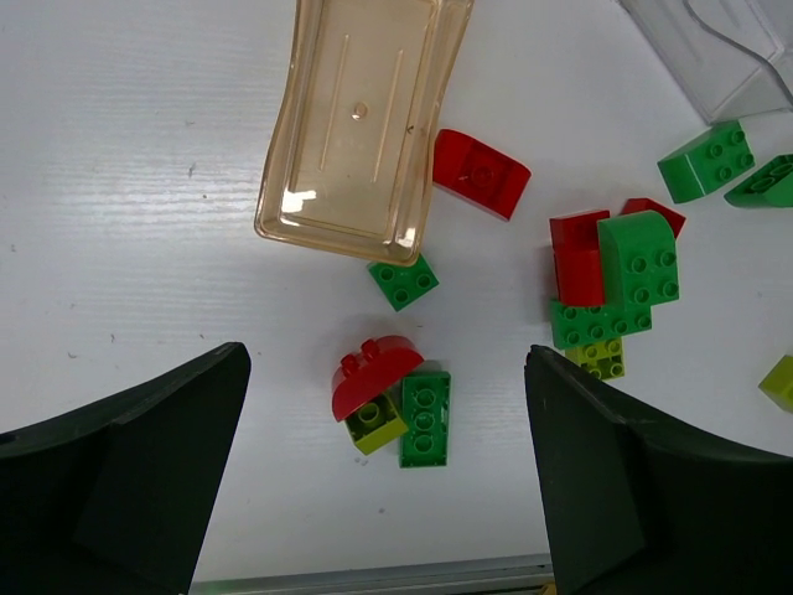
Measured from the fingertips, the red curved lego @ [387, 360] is 14 cm away.
